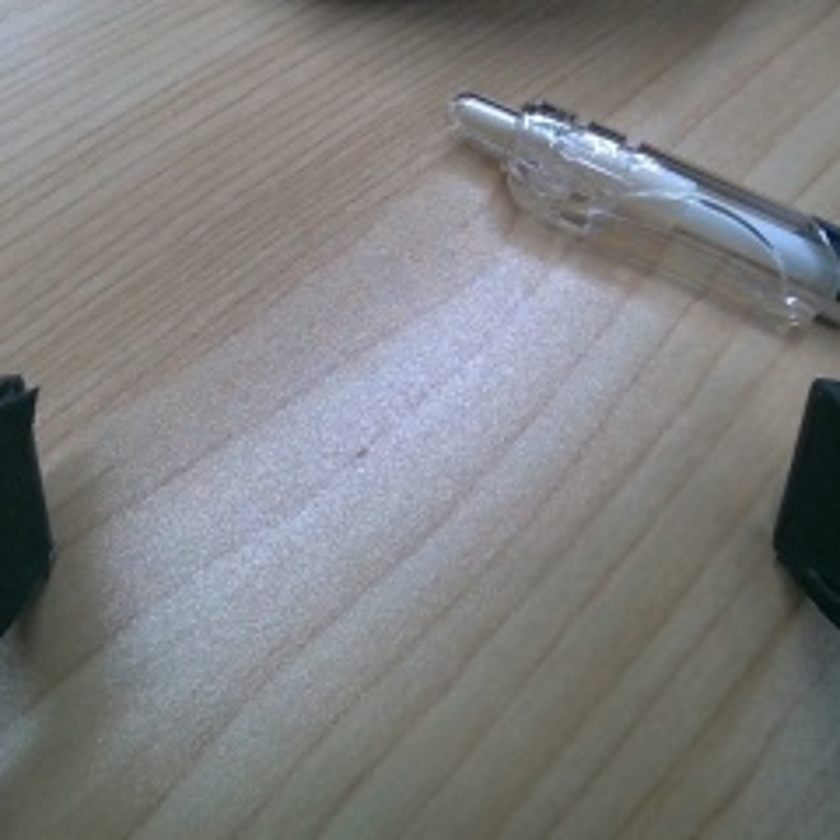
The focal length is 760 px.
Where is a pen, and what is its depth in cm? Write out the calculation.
Position in the image: (607, 187)
Endpoints: (761, 314), (803, 214)
Size in pixels = sqrt((803 - 761)^2 + (314 - 214)^2) = 108 px
Physical size: about 1.5 cm
Distance = focal length * physical size / size in pixels = 760 * 1.5 / 108 = 10.6 cm
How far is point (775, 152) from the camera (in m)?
0.122
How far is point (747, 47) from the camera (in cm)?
13.2
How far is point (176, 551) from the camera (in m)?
0.095
